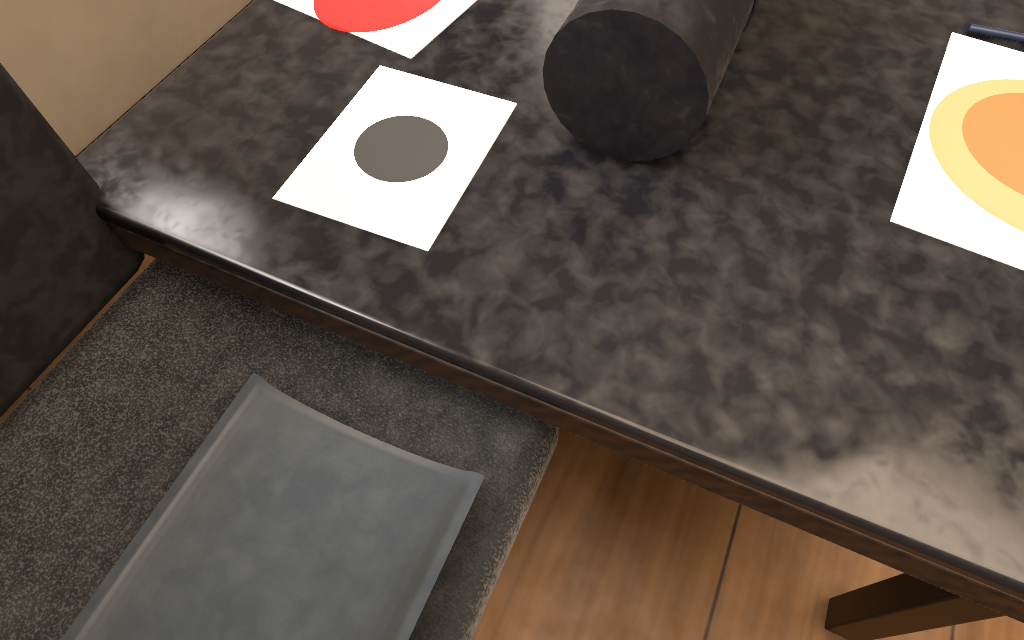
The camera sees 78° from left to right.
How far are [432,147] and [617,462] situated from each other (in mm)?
893

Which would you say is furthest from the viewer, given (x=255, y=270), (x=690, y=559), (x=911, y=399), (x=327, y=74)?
(x=690, y=559)

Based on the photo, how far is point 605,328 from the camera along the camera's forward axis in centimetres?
88.9

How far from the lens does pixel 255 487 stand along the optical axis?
85.9 centimetres

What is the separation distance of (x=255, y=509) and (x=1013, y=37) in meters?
1.58

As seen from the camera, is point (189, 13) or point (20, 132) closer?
point (20, 132)

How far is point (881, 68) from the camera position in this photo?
1183 millimetres

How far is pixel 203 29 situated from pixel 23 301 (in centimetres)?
179.8

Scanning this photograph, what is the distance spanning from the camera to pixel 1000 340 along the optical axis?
0.88m

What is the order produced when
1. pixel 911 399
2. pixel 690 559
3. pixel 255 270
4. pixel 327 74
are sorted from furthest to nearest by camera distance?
1. pixel 690 559
2. pixel 327 74
3. pixel 255 270
4. pixel 911 399

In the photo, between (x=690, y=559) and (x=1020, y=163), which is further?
(x=690, y=559)

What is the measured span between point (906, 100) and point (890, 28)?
8.46 inches

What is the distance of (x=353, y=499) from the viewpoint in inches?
33.70

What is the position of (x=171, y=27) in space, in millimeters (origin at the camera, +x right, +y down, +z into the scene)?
(-1199, -1030, 2221)

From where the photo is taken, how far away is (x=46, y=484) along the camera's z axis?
947 mm

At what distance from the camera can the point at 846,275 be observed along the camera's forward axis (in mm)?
936

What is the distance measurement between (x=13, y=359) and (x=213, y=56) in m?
0.64

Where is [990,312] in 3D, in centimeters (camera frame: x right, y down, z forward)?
(68.4, -1.1, 90.1)

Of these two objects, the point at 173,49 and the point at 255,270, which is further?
the point at 173,49

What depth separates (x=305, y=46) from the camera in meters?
1.22

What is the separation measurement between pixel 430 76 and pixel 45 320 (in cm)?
76.2

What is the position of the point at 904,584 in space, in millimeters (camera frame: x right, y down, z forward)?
(686, 462, 1102)

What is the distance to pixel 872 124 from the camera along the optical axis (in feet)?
3.62
